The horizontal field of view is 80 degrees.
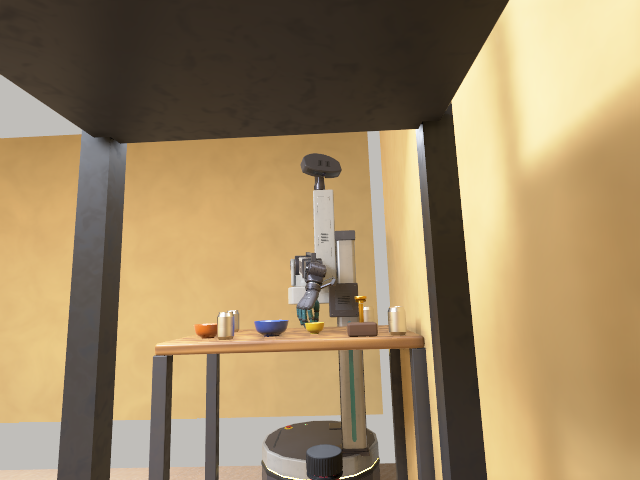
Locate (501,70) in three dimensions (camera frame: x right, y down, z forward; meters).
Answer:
(0.297, -0.278, 0.625)

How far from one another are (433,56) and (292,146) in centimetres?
339.3

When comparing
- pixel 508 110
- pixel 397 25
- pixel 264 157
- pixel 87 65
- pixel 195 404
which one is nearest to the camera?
pixel 397 25

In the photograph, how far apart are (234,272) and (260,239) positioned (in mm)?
386

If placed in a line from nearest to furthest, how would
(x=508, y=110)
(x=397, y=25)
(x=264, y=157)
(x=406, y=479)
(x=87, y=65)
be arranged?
(x=397, y=25)
(x=87, y=65)
(x=508, y=110)
(x=406, y=479)
(x=264, y=157)

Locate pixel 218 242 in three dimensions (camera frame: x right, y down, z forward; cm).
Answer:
(-95.1, 2.3, 357.4)

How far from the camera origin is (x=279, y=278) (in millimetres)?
3497

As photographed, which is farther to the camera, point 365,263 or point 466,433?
point 365,263

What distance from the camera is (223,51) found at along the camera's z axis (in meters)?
0.381

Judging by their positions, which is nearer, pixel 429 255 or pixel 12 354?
pixel 429 255

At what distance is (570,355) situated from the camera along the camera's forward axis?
1.539 feet

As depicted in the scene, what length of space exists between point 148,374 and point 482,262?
344.9 centimetres

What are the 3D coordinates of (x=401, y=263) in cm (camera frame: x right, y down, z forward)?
(34.8, 10.0, 163.0)

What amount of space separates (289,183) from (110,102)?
319.0cm

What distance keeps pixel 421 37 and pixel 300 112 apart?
18.8cm

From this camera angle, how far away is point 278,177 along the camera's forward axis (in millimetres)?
3651

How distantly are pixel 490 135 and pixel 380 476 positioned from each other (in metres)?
2.085

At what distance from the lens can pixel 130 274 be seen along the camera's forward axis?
11.683 ft

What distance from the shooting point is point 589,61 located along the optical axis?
41.5 cm

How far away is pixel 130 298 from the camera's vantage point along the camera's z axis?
3.525m

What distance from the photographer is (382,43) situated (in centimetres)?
37.7

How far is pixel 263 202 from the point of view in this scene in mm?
3618

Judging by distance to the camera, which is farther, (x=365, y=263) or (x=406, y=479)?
(x=365, y=263)
